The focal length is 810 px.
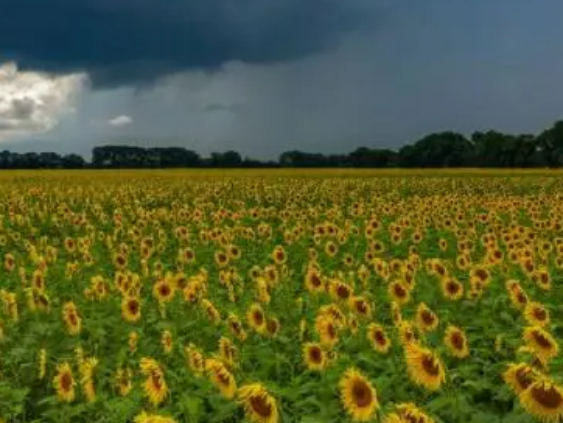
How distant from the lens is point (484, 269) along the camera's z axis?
408 inches

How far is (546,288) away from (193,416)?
6.01m

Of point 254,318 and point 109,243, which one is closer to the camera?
point 254,318

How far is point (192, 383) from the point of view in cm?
670

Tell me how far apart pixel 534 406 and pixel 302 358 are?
2.57 metres

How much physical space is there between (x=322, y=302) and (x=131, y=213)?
1615 cm

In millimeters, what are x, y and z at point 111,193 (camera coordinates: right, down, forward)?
(-7434, -808, 35562)

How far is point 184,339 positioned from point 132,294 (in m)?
1.45

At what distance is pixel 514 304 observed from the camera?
29.1ft

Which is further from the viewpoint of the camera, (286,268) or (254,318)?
(286,268)

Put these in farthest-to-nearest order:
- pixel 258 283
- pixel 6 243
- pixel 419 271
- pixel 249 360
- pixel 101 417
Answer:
pixel 6 243 → pixel 419 271 → pixel 258 283 → pixel 249 360 → pixel 101 417

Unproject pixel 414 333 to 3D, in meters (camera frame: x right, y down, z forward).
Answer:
(1.20, 1.09, 7.39)

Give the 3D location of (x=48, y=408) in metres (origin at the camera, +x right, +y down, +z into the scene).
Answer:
(-1.98, 1.67, 7.10)

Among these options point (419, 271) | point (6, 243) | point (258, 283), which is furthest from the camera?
point (6, 243)

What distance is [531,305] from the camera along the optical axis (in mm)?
7422

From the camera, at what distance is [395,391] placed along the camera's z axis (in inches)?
253

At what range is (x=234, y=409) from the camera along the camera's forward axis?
5.70m

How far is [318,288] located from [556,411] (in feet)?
15.0

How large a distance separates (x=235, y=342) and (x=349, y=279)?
3.03 metres

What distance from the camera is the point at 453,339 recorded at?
22.2ft

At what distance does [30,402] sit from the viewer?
7.42 meters

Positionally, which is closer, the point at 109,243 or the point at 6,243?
the point at 109,243

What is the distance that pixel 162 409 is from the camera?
18.5 feet
